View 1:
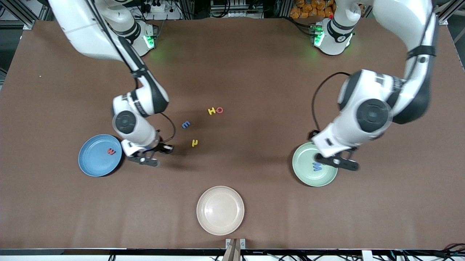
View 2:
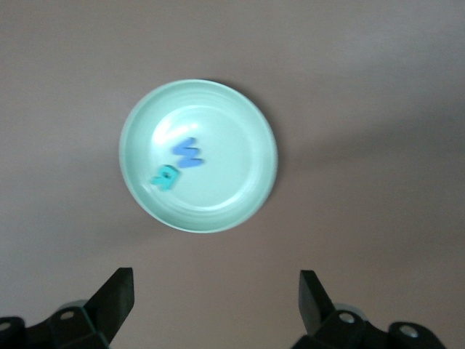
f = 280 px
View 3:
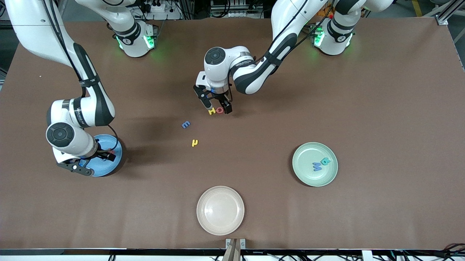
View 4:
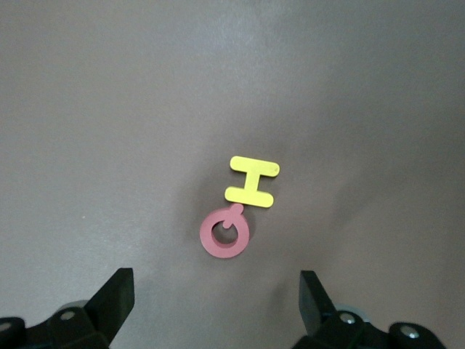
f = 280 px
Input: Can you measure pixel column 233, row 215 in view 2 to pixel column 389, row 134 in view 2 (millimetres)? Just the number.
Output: 228
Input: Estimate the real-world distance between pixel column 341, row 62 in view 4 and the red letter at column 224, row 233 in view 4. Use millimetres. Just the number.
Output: 133
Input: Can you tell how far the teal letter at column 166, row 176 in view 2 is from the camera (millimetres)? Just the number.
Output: 387
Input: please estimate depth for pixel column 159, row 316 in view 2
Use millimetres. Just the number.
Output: 461
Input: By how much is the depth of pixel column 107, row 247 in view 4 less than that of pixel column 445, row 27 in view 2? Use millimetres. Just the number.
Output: 128
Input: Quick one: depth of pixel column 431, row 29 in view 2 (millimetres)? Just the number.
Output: 325
